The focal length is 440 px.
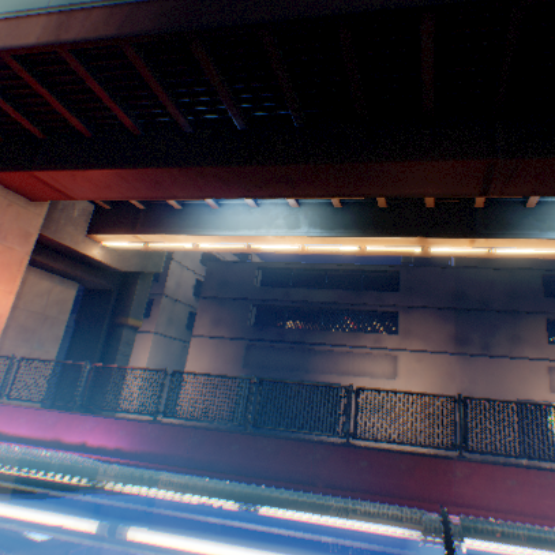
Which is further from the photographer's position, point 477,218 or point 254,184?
point 477,218

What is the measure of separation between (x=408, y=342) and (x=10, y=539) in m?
25.3

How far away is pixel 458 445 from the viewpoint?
9.67 m

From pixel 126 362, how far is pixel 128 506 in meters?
21.8

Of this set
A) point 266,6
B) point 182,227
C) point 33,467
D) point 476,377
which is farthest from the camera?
point 476,377

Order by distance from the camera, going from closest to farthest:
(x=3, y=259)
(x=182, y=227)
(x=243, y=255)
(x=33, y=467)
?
(x=33, y=467) → (x=3, y=259) → (x=182, y=227) → (x=243, y=255)

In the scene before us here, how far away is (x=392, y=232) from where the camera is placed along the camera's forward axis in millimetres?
15871

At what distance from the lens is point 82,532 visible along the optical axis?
4118mm

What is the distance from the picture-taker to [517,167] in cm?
1003

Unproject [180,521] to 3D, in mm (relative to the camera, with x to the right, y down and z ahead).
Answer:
(-729, 1897, 3869)

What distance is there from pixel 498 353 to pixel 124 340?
22.6 metres

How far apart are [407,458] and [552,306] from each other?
23757 mm

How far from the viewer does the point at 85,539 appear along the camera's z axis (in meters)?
4.01

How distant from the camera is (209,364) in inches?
1354

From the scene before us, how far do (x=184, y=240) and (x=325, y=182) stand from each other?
903cm

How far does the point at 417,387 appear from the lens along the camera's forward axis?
29.0m

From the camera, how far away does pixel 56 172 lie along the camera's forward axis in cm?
1444

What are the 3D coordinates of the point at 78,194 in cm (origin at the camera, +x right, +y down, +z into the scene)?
(-684, -303, 1600)

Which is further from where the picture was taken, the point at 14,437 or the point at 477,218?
the point at 477,218

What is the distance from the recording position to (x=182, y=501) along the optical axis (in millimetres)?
6854

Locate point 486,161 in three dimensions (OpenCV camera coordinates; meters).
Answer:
(5.20, -2.89, 10.02)

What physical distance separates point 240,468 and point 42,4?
1252 centimetres

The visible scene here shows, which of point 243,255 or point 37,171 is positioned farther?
point 243,255
